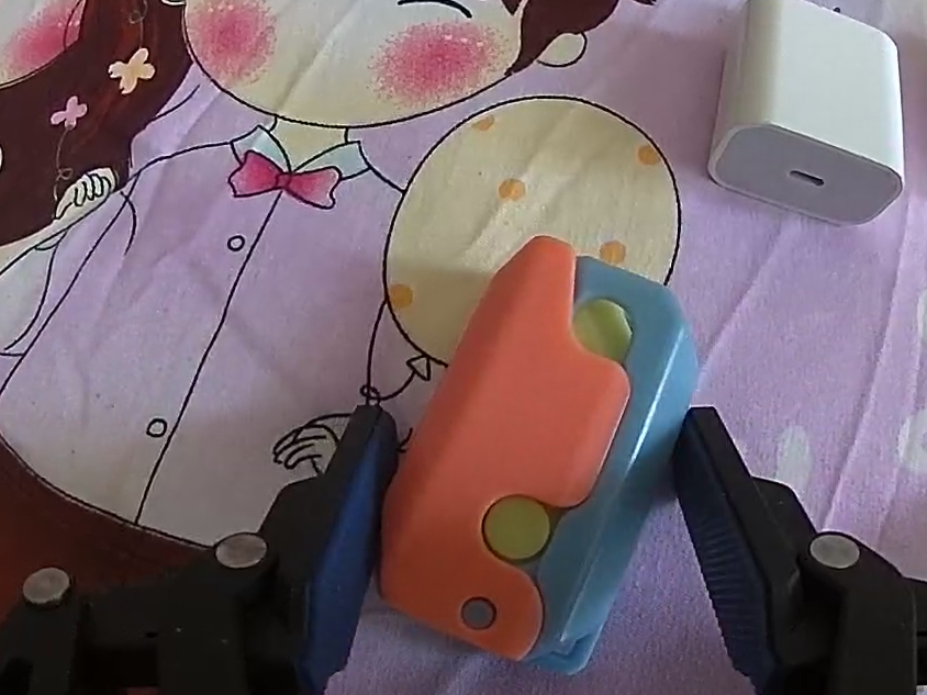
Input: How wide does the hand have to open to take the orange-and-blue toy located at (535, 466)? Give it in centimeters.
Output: That'd be about 4.1 cm.
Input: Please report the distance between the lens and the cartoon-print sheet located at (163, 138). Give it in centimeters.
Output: Approximately 14.6 cm.
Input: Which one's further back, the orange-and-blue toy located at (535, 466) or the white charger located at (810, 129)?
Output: The white charger, I'd say.
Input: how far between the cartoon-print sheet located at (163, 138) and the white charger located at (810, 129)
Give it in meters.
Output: 0.148 m
